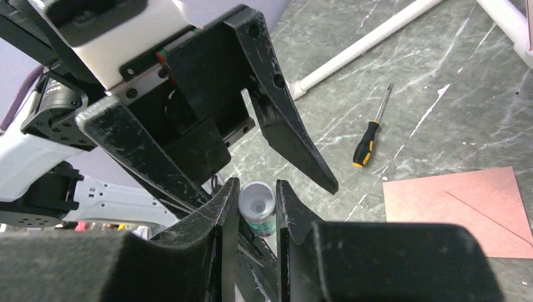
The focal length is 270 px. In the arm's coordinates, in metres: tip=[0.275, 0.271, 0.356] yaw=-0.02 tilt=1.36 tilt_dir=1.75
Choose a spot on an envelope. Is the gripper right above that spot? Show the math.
Envelope: at (471, 199)
Where the gripper would land: (431, 235)
Error right in the picture ≈ 0.058 m
Error up in the picture ≈ 0.041 m
Picture right, in the arm's axes = (cos(yaw), sin(yaw)) = (cos(-0.02), sin(-0.02)) = (1.000, -0.020)
Picture up, in the arm's axes = (-sin(yaw), cos(yaw)) = (0.020, 1.000)
Move = error right · picture right + error up · picture up = 0.058 · (1.000, -0.020) + 0.041 · (0.020, 1.000) = (0.059, 0.040) m
Target = tip + move = (0.275, 0.271) + (0.059, 0.040) = (0.334, 0.311) m
Distance to move = √(0.059² + 0.040²) = 0.071 m
Lined up (within 0.02 m)? 0.071 ≥ 0.02, so no
